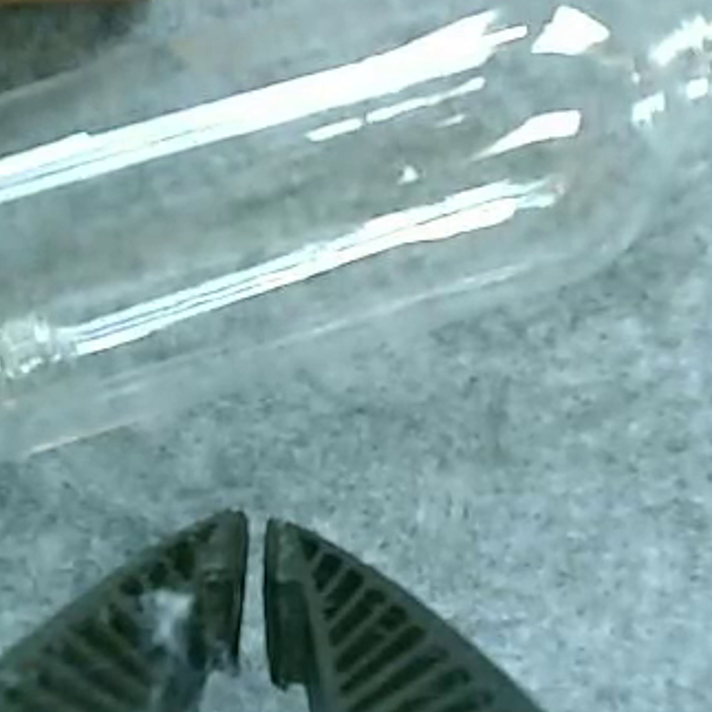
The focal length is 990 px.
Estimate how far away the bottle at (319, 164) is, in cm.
14.7
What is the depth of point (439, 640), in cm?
10.1
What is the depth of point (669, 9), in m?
0.14
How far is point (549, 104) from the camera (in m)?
0.14
